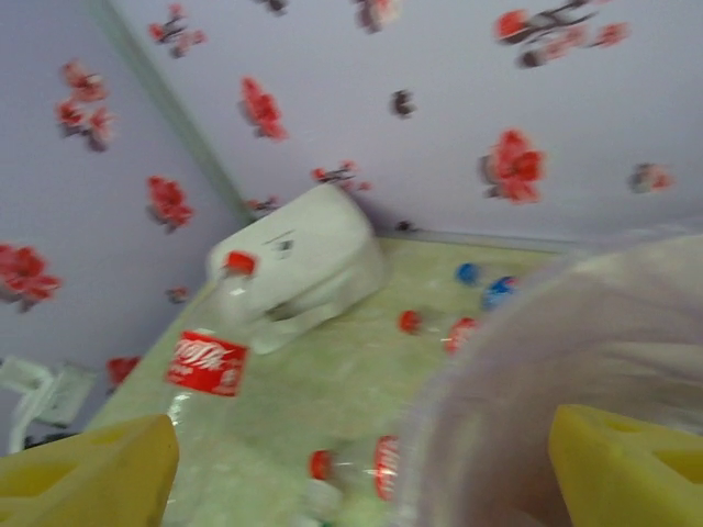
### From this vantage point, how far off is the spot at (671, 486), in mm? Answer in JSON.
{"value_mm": 64}

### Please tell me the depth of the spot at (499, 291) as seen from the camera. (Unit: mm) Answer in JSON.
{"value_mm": 513}

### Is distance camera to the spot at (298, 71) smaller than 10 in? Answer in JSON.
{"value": false}

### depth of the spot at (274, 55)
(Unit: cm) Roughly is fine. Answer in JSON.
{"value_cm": 63}

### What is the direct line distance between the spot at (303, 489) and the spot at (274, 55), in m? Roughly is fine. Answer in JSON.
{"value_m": 0.59}

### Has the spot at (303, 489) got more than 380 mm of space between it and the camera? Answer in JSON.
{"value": true}

